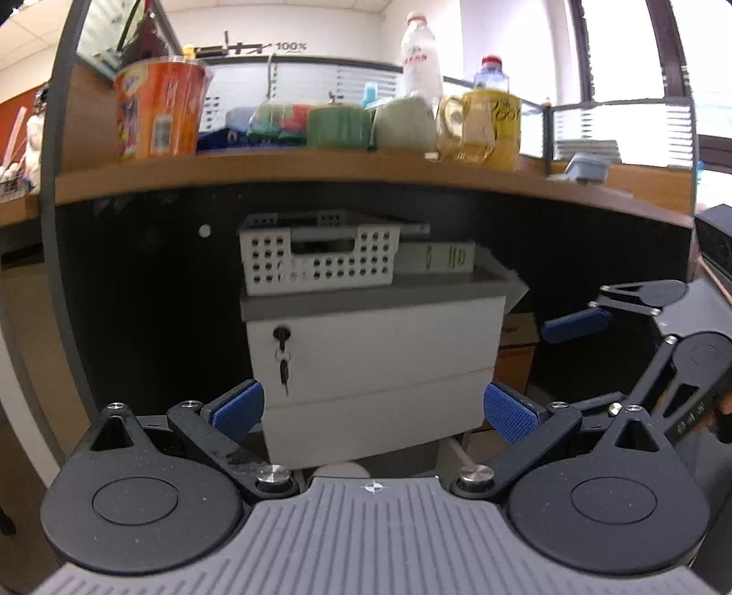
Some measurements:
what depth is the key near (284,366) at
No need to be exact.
409 millimeters

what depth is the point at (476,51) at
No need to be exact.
1523 millimeters

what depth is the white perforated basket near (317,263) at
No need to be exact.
428 millimeters

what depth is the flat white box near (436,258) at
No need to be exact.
539 millimeters

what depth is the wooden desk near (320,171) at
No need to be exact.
291 millimeters

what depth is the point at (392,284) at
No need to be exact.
473 millimeters

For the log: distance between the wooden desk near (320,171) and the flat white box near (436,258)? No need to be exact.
292 millimeters

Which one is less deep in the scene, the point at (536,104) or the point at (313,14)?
the point at (536,104)

